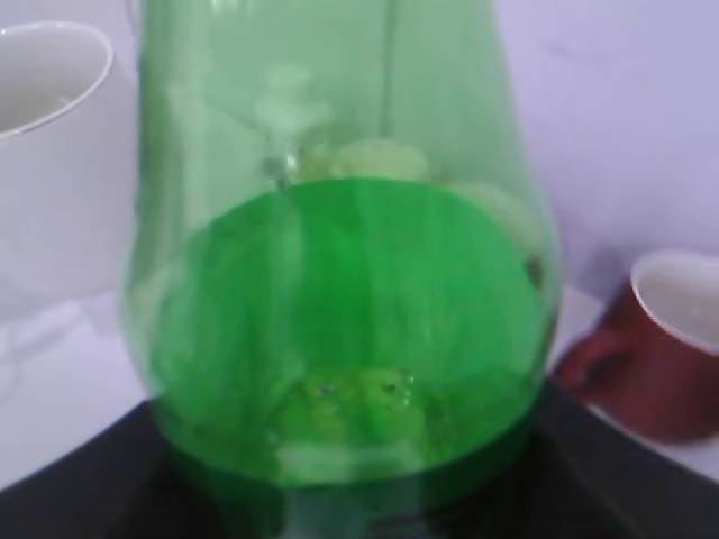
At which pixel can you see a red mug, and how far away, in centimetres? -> (663, 349), 29.3cm
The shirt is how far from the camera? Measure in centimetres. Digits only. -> Can't see any shirt
